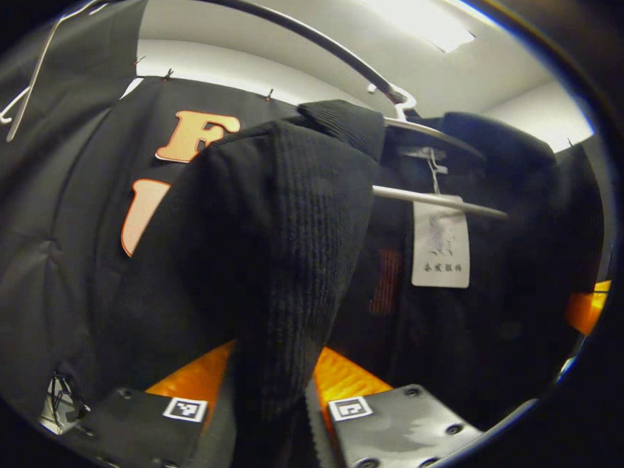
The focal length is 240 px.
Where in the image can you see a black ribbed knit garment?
(277, 217)

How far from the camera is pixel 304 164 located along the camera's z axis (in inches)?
3.89

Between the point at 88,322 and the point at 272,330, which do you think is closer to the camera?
the point at 272,330

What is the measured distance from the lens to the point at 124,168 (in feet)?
1.90

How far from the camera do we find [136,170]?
58.3 centimetres

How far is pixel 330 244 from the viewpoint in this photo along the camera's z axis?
9.4 cm

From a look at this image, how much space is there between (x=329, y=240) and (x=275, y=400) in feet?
0.26

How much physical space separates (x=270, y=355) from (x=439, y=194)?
0.629ft

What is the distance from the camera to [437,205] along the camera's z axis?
6.44 inches

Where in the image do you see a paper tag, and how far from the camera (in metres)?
(440, 249), 0.160 metres

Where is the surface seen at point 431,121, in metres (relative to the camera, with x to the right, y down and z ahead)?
(0.139, -0.136, 0.202)

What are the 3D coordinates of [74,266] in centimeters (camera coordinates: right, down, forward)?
(-73.6, 12.1, 43.0)

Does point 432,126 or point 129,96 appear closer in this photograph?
point 432,126

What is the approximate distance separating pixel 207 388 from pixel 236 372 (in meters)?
0.02

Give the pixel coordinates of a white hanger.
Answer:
(436, 198)

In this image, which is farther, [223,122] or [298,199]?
[223,122]

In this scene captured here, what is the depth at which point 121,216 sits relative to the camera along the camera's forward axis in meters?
0.54

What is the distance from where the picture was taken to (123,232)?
525 millimetres

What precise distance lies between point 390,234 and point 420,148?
0.11m

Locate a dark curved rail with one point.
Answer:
(270, 17)

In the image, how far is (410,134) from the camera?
20.2 cm
